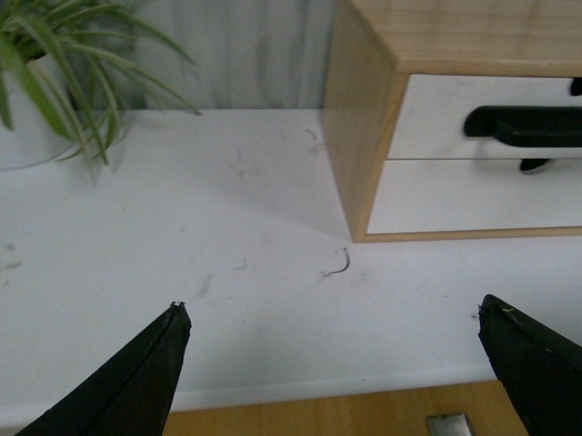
The handle at <518, 126> sits 28 centimetres from the gripper's fingertips.
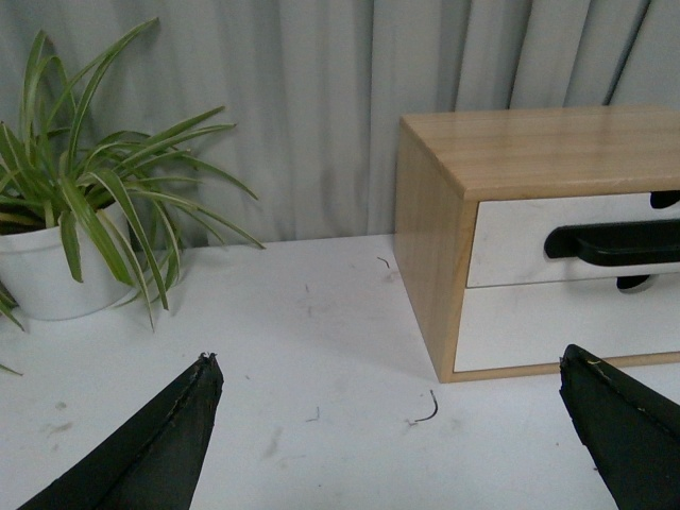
The drawer at <513, 228> sits 27 centimetres from the gripper's fingertips.
